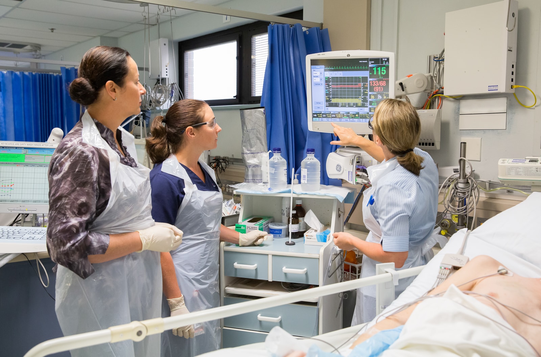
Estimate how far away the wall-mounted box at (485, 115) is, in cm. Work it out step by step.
Endpoints: (459, 113), (506, 112)
Real size ~ 26.1 cm
Apparent size = sqrt((506 - 459)**2 + (113 - 112)**2) = 47 px
Focal length ~ 410 px
Distance from the camera = focal length * real size / apparent size = 410 * 26.1 / 47 = 227.7 cm
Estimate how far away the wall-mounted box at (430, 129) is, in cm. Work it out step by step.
Endpoints: (429, 109), (429, 149)
Real size ~ 22.7 cm
Apparent size = 149 - 109 = 40 px
Distance from the camera = focal length * real size / apparent size = 410 * 22.7 / 40 = 232.7 cm
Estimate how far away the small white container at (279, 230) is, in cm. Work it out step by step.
Endpoints: (268, 226), (287, 226)
Real size ~ 10.6 cm
Apparent size = 287 - 268 = 19 px
Distance from the camera = focal length * real size / apparent size = 410 * 10.6 / 19 = 228.7 cm
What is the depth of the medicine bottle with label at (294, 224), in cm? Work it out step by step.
Endpoints: (294, 209), (294, 238)
Real size ~ 15.6 cm
Apparent size = 238 - 209 = 29 px
Distance from the camera = focal length * real size / apparent size = 410 * 15.6 / 29 = 220.6 cm
